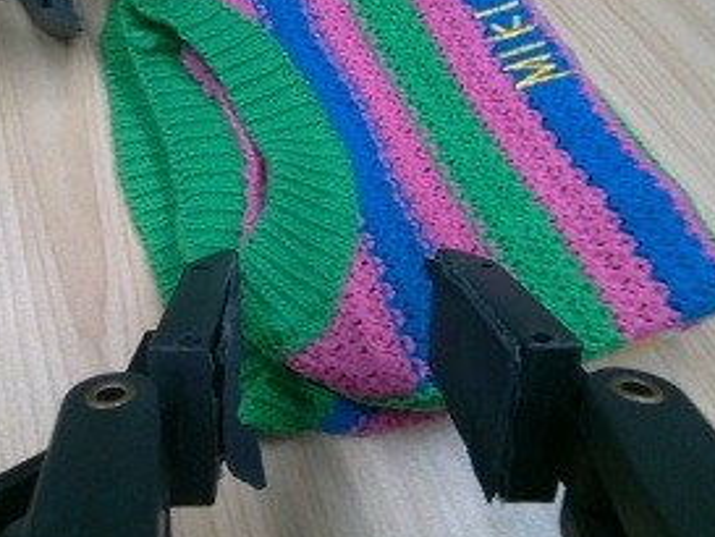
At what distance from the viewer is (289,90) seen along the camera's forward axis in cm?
15.8

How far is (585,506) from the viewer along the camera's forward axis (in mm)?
70

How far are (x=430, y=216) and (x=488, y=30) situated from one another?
63 mm

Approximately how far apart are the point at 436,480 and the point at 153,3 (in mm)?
158

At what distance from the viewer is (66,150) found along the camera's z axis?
6.01 inches

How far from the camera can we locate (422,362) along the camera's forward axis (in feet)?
0.37

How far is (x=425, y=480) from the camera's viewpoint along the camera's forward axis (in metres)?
0.13

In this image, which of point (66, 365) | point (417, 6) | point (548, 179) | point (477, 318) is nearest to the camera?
point (477, 318)

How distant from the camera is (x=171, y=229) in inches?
5.52

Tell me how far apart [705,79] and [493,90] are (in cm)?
11.0

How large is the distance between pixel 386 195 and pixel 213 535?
8.9 centimetres

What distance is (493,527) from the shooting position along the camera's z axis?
133 millimetres

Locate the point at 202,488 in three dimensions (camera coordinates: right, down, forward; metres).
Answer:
(-0.019, 0.027, 0.070)

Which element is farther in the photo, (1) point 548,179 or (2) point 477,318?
(1) point 548,179

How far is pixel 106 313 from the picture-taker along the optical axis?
0.13 meters

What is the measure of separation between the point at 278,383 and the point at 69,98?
0.11 metres

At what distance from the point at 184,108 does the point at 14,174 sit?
0.05m

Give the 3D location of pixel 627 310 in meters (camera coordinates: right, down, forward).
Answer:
(0.059, 0.009, 0.134)

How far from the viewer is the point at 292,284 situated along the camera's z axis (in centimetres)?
12.3

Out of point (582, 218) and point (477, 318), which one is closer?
point (477, 318)

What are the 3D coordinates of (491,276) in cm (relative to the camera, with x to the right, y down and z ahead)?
(2.0, 0.1, 8.8)

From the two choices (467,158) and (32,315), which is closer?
(32,315)

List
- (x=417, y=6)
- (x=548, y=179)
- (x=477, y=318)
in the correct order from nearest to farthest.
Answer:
(x=477, y=318) < (x=548, y=179) < (x=417, y=6)
